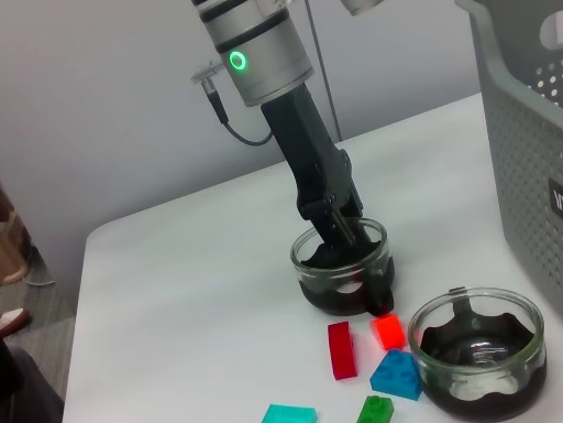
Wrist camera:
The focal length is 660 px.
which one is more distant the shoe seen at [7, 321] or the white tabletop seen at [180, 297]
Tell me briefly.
Probably the shoe.
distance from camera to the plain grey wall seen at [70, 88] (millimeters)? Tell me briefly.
I'd estimate 734 mm.
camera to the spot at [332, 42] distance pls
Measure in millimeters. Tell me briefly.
Estimated at 789 mm.
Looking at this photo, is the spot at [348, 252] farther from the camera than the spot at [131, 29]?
No.
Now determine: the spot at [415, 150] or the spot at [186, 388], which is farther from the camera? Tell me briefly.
Probably the spot at [415, 150].
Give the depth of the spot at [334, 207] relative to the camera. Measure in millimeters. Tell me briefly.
It's 484 mm away.
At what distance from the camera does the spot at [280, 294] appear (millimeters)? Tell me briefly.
Depth: 553 mm.
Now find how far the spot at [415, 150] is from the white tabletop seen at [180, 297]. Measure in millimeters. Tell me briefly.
My estimate is 300 mm.
